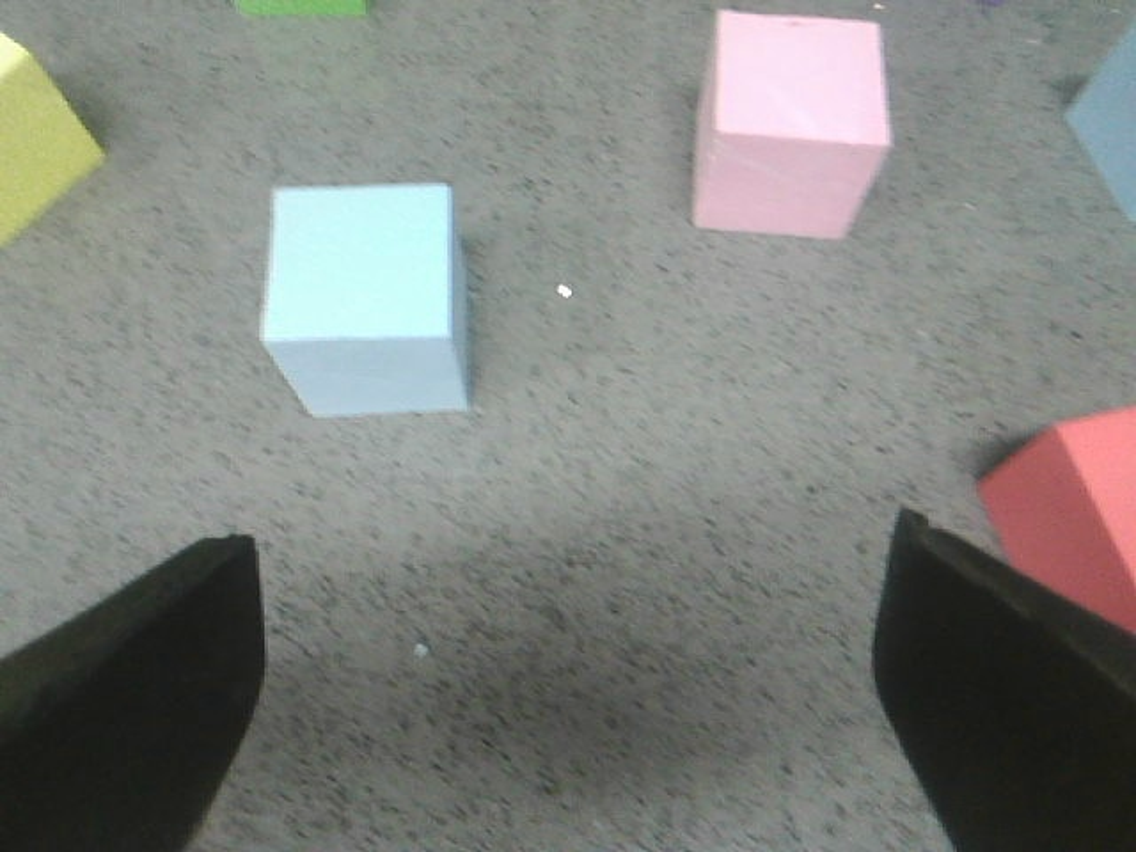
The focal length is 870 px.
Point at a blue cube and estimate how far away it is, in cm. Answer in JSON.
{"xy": [364, 336], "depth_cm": 27.8}
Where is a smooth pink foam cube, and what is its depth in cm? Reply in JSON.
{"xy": [794, 128], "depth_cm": 31.5}
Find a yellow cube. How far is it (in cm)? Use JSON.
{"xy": [48, 151], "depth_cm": 35.6}
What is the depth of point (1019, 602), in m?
0.077
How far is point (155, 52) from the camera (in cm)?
40.7
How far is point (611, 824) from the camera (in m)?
0.273
